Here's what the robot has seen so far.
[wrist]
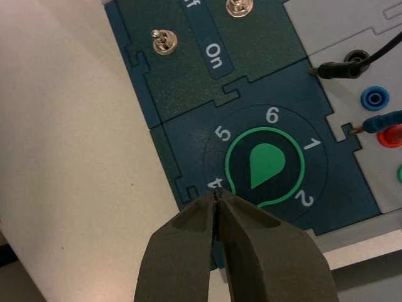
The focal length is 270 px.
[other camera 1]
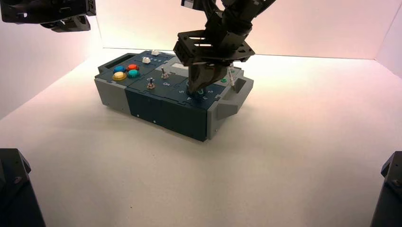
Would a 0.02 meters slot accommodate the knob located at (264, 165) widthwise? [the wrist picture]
nope
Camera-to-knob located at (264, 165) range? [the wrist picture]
around 0.140 meters
